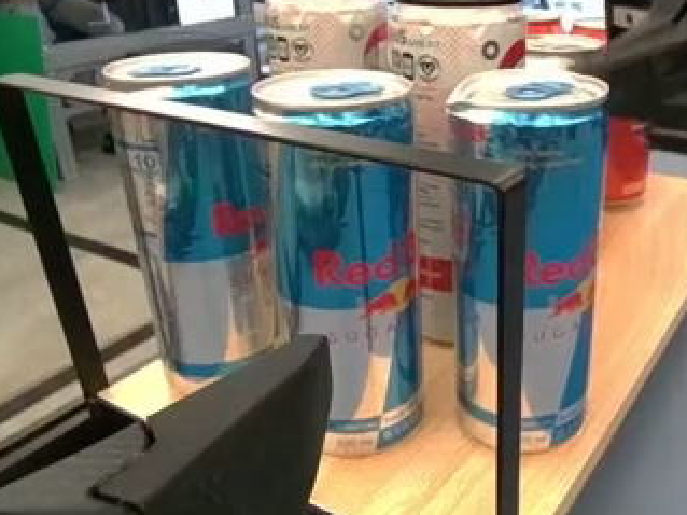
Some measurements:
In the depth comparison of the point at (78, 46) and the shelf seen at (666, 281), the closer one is the shelf seen at (666, 281).
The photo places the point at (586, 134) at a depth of 0.20 m.
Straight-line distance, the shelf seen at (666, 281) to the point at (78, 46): 3.59 m.
